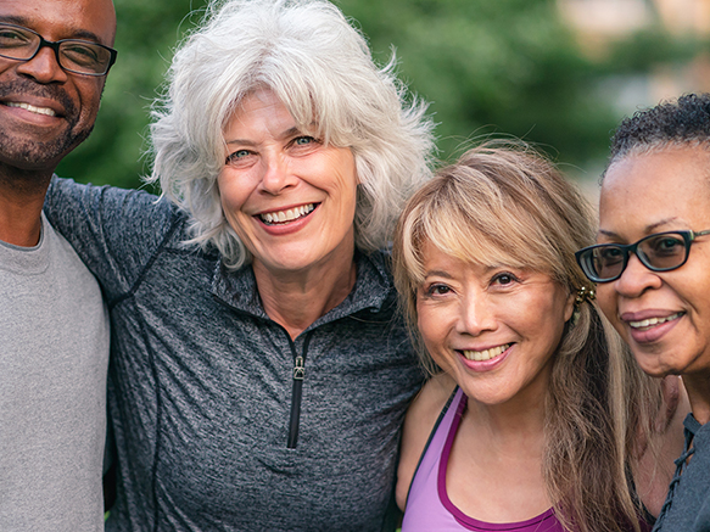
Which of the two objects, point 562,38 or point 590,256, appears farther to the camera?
point 562,38

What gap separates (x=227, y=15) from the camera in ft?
10.0

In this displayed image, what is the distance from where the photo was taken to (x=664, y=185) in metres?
1.95

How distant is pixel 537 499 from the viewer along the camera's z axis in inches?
102

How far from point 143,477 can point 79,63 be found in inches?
54.9

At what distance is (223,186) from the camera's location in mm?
2849

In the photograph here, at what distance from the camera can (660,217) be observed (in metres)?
1.93

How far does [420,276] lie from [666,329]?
2.70ft

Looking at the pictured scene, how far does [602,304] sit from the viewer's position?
2172mm

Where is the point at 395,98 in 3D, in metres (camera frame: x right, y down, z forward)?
(0.15, -0.62, 3.13)

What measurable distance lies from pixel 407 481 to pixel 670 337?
121 cm

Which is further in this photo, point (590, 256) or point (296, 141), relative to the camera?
point (296, 141)

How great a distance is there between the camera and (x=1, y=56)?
2422mm

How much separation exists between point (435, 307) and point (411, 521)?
694 mm

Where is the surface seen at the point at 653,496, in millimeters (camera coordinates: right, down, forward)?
(853, 659, 2470)

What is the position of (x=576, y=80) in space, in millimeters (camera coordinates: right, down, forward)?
(4341, -3631, 16861)

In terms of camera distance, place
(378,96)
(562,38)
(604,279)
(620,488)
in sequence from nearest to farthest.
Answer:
(604,279) → (620,488) → (378,96) → (562,38)

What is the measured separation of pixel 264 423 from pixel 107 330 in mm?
620

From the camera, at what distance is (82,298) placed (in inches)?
107

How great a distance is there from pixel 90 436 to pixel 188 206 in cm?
88

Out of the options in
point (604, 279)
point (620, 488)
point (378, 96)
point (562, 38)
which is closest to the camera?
point (604, 279)

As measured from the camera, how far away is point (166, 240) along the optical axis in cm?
299
